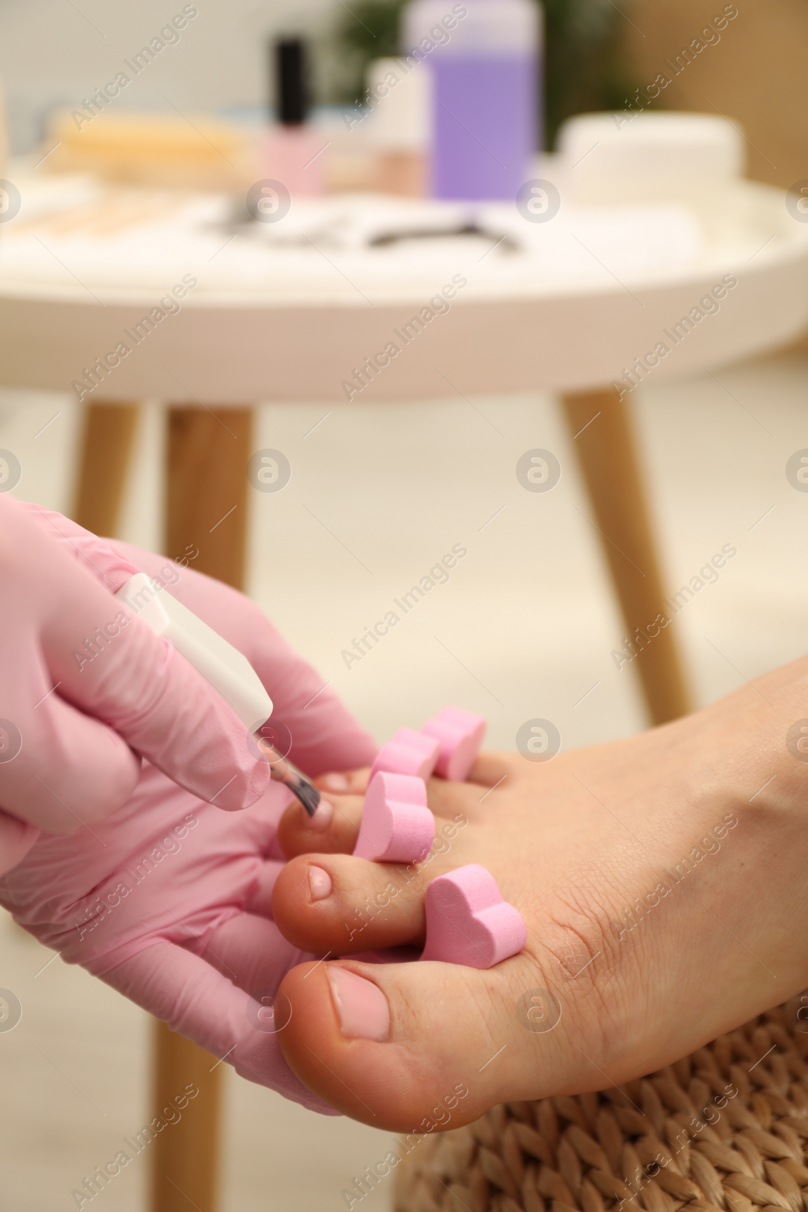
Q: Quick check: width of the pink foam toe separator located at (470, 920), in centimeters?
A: 2.0 cm.
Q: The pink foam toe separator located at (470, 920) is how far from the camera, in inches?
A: 12.7 in.
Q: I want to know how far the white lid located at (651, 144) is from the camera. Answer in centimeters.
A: 64.2 cm.
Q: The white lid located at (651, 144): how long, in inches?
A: 2.9 in.
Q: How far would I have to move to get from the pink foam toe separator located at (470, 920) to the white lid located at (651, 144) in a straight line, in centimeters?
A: 41.0 cm.
